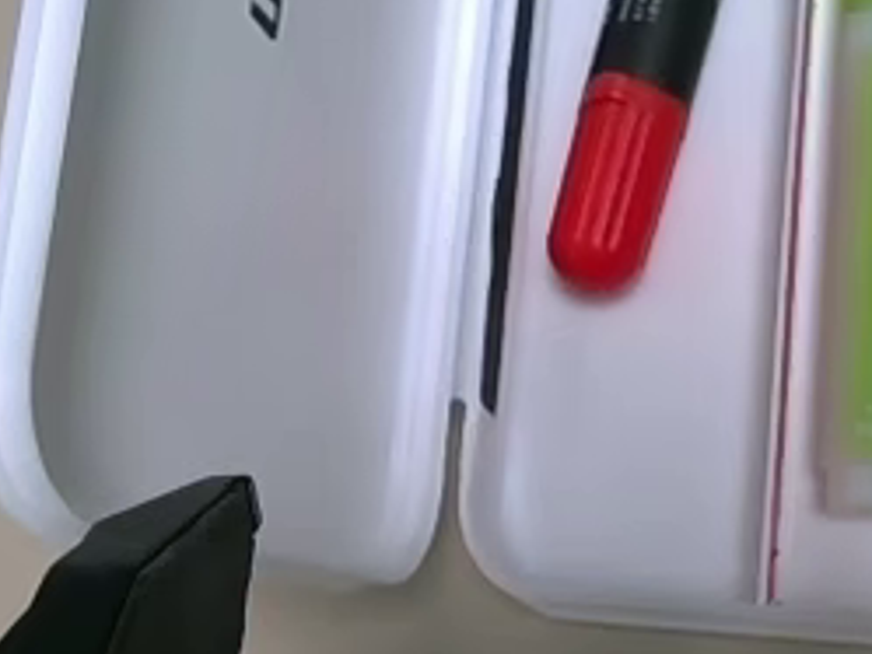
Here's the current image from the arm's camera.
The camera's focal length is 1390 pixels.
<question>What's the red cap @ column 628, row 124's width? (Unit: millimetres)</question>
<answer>15 millimetres.</answer>
